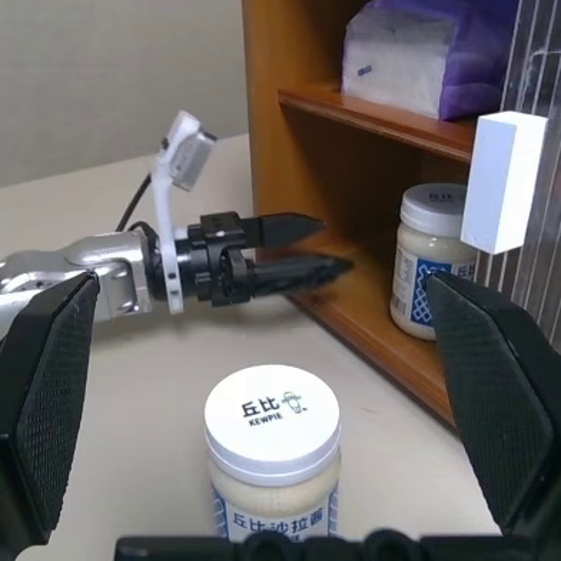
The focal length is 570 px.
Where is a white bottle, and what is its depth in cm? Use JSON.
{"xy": [272, 417], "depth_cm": 22.7}
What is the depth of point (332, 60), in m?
0.41
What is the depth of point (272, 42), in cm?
38.9
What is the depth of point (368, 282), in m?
0.43
